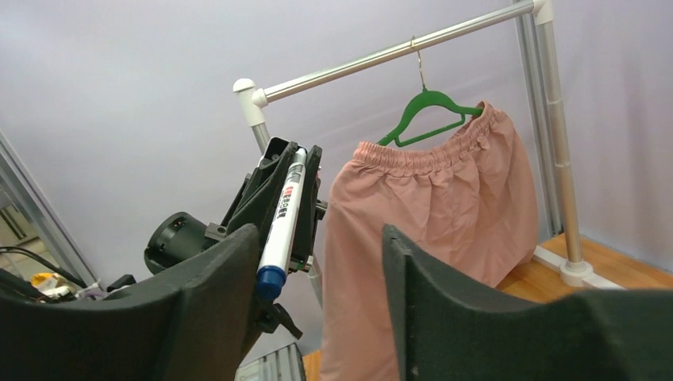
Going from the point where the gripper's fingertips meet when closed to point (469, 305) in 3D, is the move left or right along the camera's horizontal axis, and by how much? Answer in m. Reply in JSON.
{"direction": "right", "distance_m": 0.032}

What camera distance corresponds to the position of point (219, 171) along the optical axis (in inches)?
26.59

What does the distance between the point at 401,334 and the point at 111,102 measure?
0.68 m

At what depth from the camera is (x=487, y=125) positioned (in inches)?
22.98

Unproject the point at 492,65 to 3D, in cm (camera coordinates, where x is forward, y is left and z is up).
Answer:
(74.0, -34.8, 26.9)

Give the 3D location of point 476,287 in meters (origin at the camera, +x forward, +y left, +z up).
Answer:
(0.083, -0.035, -0.024)

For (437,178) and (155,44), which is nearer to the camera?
(437,178)

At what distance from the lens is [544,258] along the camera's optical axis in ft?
2.46

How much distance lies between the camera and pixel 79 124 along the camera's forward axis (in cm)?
60.0

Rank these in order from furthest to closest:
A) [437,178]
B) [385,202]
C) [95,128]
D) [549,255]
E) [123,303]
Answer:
1. [549,255]
2. [95,128]
3. [437,178]
4. [385,202]
5. [123,303]

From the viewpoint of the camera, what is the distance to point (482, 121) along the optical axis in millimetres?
576

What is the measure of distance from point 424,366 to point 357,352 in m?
0.52

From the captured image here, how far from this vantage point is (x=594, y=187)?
73.1 cm

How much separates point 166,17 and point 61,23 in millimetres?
164

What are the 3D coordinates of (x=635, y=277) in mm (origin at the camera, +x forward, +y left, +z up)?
(644, -577, -170)

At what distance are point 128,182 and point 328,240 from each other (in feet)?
1.39

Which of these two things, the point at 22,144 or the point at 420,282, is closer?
the point at 420,282

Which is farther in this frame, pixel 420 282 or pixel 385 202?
pixel 385 202

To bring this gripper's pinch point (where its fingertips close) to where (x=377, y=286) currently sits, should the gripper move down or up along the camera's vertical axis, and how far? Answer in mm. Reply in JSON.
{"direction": "down", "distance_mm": 133}

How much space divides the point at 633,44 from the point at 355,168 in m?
0.52

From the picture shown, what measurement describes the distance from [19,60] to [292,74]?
45.2 centimetres

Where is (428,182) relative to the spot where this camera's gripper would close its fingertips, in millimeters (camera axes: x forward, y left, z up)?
(375, -152, 28)

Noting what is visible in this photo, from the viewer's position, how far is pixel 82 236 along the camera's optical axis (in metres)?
0.65

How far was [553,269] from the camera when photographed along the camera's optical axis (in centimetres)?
72.5

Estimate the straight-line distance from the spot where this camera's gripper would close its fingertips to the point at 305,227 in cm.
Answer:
7.6

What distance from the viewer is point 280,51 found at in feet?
2.12

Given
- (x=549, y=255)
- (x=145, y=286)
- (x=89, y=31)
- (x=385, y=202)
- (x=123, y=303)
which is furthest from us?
(x=549, y=255)
